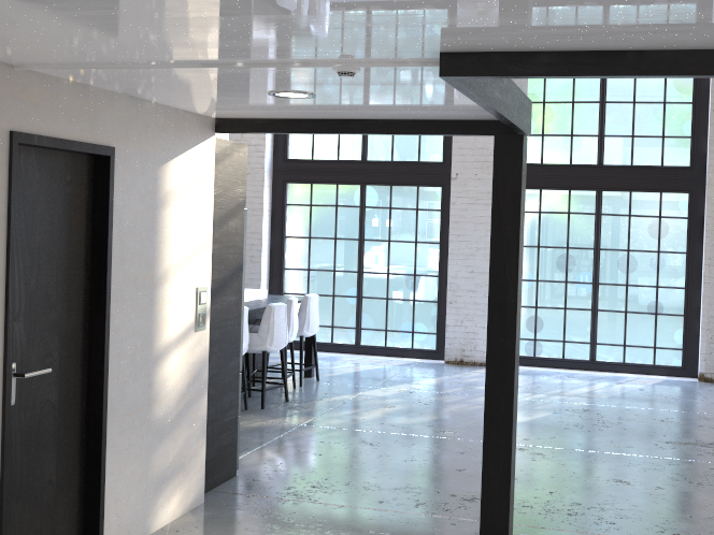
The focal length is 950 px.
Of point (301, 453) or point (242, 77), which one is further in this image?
point (301, 453)

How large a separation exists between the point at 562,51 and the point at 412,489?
374cm

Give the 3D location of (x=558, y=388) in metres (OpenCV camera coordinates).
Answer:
(2.16, 1.30, 10.15)

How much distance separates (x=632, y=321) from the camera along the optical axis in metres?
11.4

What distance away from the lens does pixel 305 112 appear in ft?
16.9

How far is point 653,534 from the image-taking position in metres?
5.31

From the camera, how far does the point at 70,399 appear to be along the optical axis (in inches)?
179

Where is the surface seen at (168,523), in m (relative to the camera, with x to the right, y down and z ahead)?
(-1.04, 1.41, 5.37)

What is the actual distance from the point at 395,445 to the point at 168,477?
242 cm

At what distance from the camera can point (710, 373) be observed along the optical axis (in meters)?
10.8

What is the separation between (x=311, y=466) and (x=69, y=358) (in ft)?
8.39

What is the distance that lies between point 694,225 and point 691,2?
9261 mm

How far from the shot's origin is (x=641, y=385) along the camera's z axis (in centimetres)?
1051

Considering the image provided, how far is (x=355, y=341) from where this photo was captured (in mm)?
12463

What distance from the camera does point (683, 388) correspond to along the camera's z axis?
10.4m

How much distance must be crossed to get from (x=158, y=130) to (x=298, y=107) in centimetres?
74

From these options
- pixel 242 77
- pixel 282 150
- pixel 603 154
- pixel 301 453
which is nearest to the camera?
pixel 242 77

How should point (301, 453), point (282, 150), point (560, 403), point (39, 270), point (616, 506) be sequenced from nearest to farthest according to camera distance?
point (39, 270) < point (616, 506) < point (301, 453) < point (560, 403) < point (282, 150)

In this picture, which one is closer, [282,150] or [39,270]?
[39,270]

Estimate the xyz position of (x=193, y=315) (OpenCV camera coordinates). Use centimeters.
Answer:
(-93, 27, 552)

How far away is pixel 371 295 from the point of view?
12.4 metres

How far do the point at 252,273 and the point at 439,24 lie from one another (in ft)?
32.6
